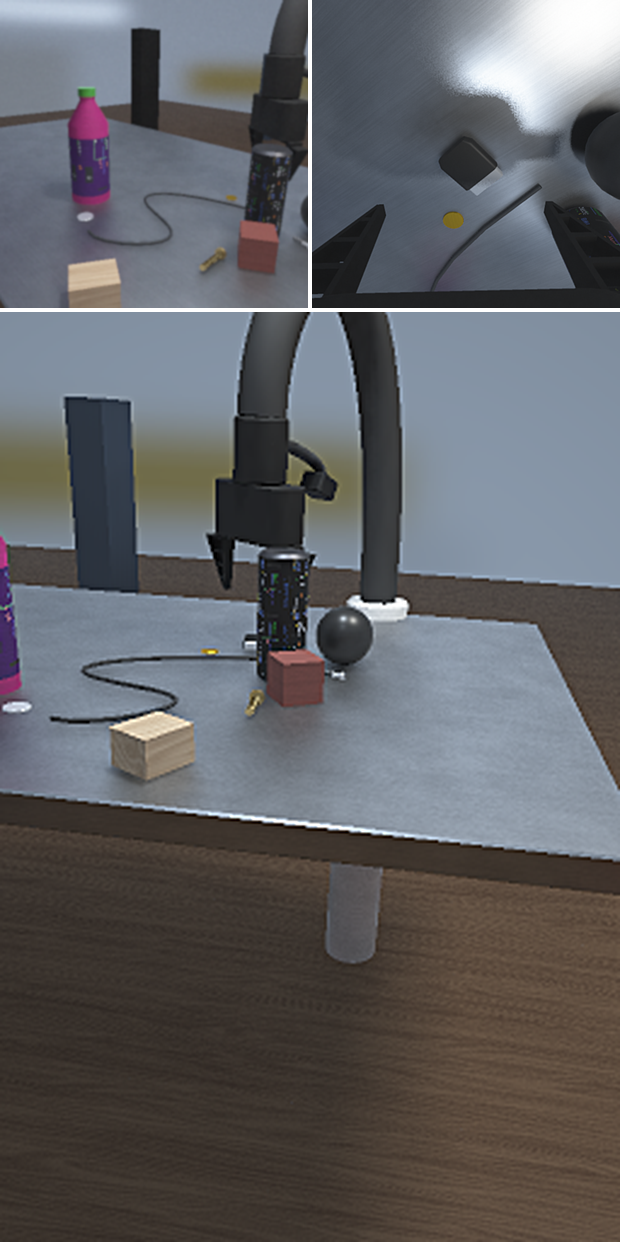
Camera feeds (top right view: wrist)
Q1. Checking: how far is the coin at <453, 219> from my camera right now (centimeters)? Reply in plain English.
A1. The scene depth at the coin at <453, 219> is 21.9 cm.

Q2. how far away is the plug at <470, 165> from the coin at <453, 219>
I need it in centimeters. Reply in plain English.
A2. The 3D distance between the coin at <453, 219> and the plug at <470, 165> comes to 6.9 cm.

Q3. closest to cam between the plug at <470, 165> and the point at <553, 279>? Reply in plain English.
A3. Of the two, the plug at <470, 165> and the point at <553, 279>, the one nearest the camera is the plug at <470, 165>.

